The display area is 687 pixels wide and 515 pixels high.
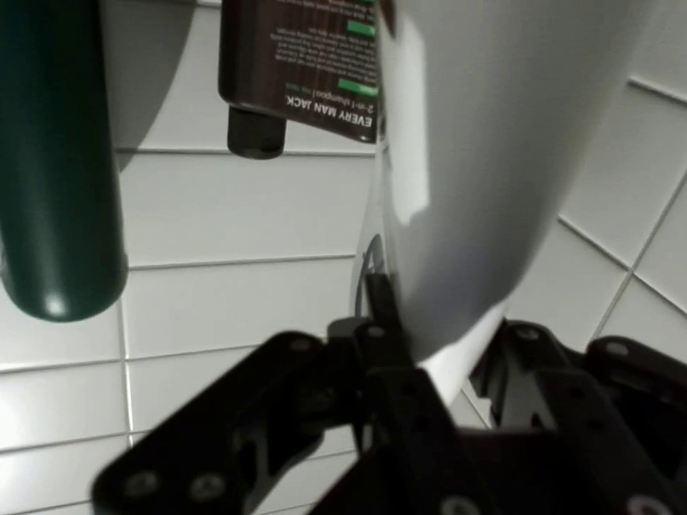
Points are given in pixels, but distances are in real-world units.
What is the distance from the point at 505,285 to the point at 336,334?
51mm

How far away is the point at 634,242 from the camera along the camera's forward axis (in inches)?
9.45

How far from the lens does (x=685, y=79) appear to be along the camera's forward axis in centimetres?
21.3

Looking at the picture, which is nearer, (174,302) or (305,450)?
(305,450)

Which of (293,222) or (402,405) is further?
(293,222)

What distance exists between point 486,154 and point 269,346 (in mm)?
70

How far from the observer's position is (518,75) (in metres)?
0.119

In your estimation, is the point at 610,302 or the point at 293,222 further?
the point at 293,222

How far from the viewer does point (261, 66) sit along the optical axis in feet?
0.678

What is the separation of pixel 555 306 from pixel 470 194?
175 millimetres

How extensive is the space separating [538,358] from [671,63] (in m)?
0.167

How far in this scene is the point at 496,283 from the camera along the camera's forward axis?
147 mm

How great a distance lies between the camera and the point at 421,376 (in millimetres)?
103

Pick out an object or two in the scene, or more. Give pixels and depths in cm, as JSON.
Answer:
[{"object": "dark green bottle", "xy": [46, 179], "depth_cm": 17.8}, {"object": "brown shampoo bottle", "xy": [307, 65], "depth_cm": 20.1}]

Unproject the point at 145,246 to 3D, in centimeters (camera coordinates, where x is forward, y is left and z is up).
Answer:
(29.5, 11.2, 0.6)

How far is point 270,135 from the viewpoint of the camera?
0.758ft

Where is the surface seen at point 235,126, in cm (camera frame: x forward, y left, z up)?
(23.0, 4.8, 5.8)

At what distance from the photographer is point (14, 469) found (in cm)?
35.8
